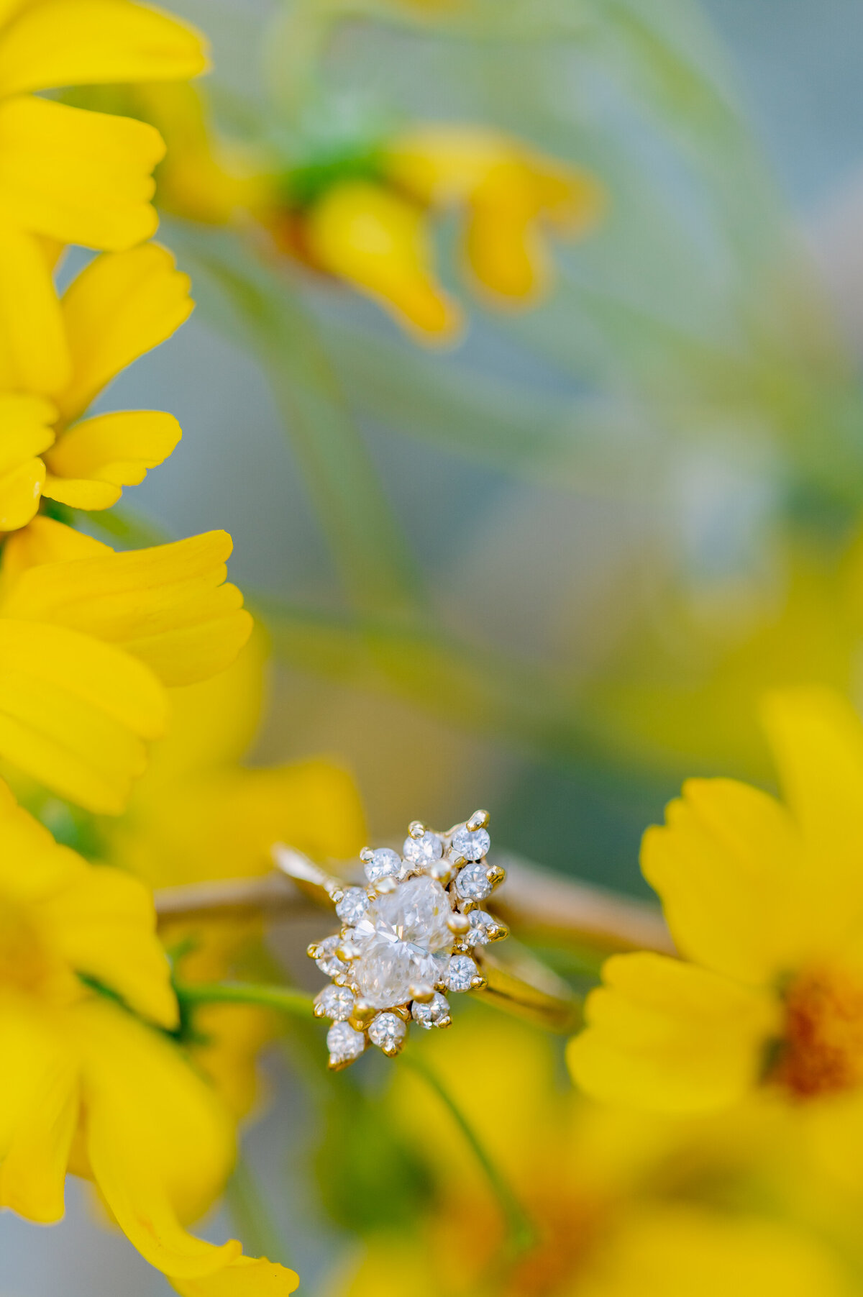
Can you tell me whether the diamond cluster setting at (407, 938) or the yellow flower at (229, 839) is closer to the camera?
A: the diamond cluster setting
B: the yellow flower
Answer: A: the diamond cluster setting
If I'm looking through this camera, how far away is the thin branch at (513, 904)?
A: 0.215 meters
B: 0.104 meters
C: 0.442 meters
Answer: B: 0.104 meters
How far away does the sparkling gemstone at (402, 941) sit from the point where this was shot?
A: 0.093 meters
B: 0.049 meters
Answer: A: 0.093 meters
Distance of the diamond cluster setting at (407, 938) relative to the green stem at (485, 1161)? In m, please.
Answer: 0.012 meters
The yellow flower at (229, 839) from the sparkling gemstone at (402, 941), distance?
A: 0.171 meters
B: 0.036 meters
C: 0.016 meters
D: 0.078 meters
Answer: B: 0.036 meters
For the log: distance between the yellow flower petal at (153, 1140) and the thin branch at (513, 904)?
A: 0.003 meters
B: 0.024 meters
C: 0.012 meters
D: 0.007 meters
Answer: B: 0.024 meters
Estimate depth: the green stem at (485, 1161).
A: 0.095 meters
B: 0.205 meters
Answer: A: 0.095 meters
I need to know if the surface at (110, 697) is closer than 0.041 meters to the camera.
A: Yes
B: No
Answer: B: No
